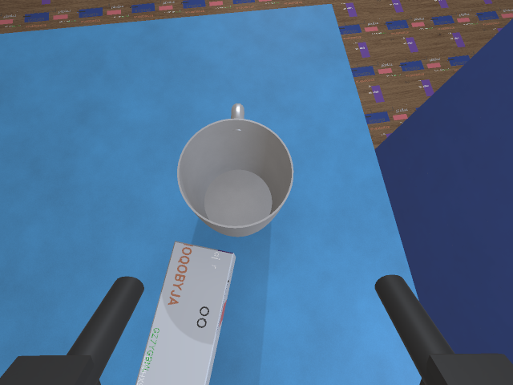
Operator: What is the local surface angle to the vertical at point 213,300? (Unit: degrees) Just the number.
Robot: 90
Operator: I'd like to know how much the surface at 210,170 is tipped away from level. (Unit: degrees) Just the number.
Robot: 84
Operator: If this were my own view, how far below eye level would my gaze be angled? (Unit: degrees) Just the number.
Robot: 74
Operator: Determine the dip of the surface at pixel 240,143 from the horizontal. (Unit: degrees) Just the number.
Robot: 88
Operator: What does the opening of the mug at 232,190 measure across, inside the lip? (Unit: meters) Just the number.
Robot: 0.073
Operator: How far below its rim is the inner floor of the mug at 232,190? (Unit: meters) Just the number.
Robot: 0.084
